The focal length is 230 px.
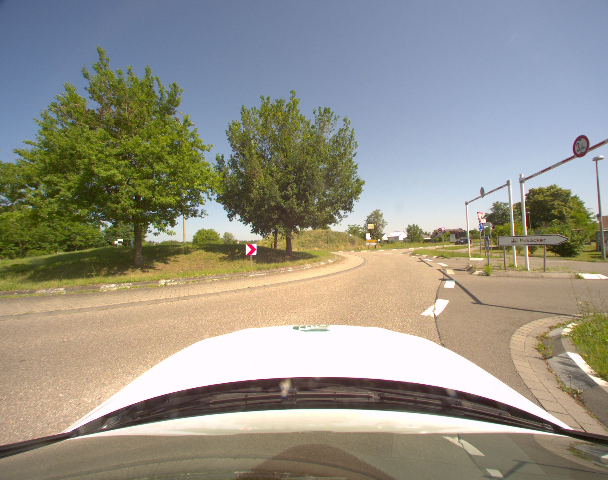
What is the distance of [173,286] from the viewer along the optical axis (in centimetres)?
747

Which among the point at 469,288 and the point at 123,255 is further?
the point at 123,255

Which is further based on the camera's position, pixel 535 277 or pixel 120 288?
pixel 535 277

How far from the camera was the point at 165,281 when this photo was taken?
7796 millimetres

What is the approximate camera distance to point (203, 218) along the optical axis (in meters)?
12.3

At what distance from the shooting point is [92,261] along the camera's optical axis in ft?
36.5

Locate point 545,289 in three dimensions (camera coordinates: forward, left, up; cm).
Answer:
(636, -665, -141)

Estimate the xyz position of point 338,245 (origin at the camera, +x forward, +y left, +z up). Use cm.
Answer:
(4558, -614, -140)

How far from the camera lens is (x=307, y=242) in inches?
1842

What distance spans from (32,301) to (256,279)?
19.1ft

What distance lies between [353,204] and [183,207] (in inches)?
396

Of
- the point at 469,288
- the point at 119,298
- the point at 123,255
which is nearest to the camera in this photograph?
the point at 119,298

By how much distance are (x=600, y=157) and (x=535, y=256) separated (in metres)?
6.96

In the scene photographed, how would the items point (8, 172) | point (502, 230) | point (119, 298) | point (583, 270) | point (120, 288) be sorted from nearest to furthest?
point (119, 298) < point (120, 288) < point (8, 172) < point (583, 270) < point (502, 230)

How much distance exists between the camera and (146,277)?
795 centimetres

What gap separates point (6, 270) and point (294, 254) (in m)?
14.0

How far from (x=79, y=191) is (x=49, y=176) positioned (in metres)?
0.90

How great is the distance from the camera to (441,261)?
1419 centimetres

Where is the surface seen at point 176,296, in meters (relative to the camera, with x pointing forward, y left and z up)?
(6.30, 3.67, -1.58)

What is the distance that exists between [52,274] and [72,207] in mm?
4429

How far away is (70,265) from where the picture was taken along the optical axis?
1040 centimetres

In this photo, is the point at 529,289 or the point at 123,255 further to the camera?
the point at 123,255

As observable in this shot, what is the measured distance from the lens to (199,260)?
1200 centimetres
